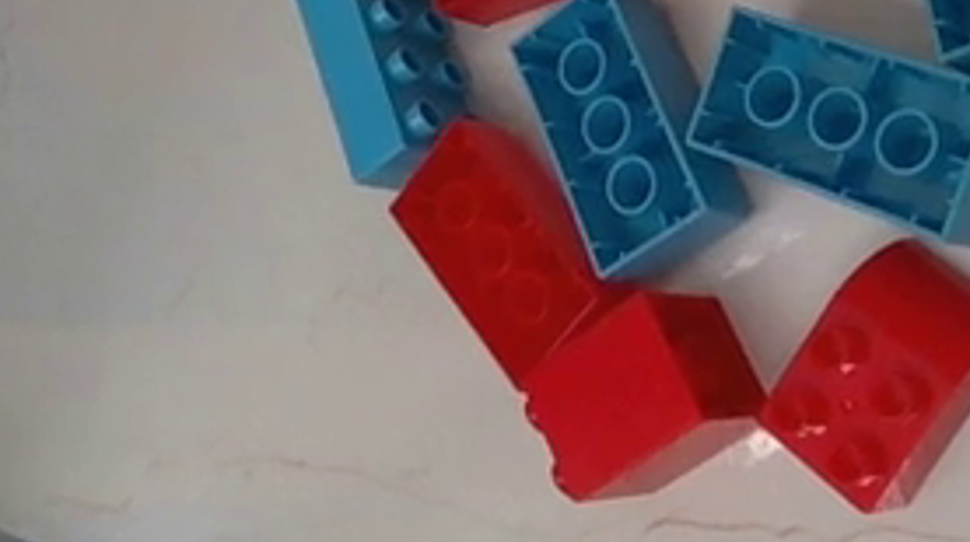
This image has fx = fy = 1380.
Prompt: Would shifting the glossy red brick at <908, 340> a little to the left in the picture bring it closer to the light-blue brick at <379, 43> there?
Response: Yes

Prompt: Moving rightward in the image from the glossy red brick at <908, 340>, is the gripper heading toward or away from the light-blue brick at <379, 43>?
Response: Away from

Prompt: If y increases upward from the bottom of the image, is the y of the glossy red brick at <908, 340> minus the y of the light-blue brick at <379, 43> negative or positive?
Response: Negative

